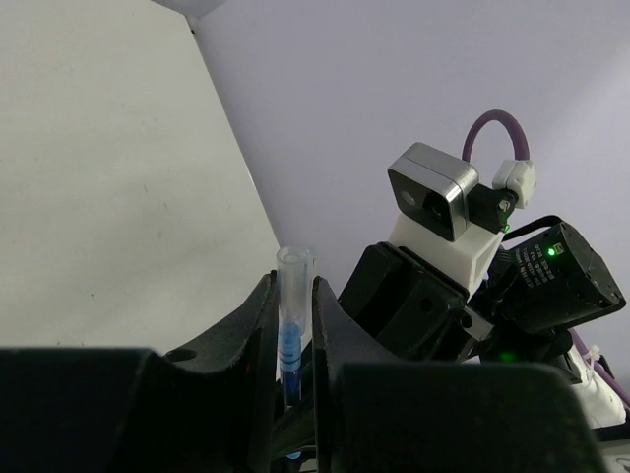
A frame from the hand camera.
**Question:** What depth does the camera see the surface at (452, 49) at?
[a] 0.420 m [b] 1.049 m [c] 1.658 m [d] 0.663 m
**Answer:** d

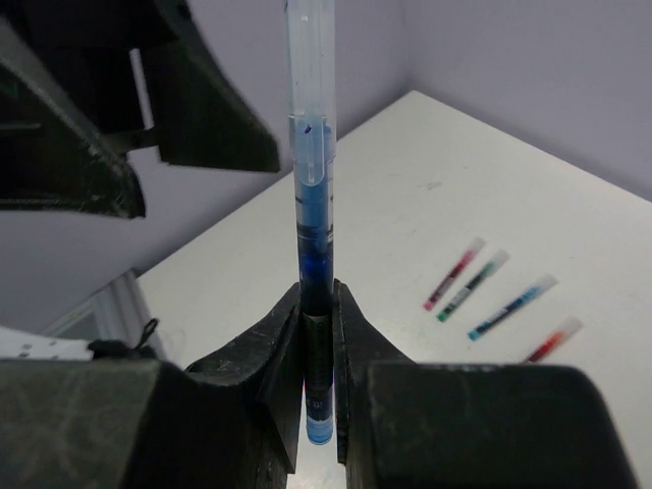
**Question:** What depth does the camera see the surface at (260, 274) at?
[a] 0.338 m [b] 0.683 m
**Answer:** b

